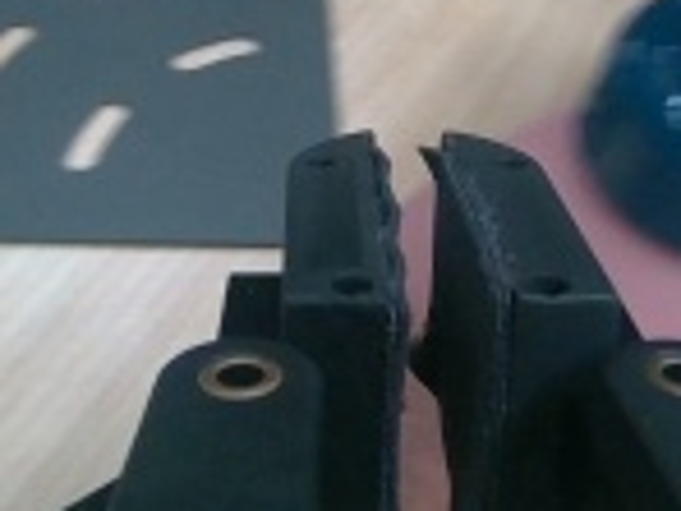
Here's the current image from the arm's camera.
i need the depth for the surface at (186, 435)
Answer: 3 inches
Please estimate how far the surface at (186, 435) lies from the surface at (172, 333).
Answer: 7 inches
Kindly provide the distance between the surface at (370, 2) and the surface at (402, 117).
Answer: 2 inches
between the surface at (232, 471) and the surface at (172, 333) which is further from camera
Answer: the surface at (172, 333)
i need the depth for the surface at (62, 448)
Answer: 9 inches
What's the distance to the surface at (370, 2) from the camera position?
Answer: 12 inches
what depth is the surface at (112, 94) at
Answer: 11 inches
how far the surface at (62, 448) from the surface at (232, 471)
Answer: 7 inches
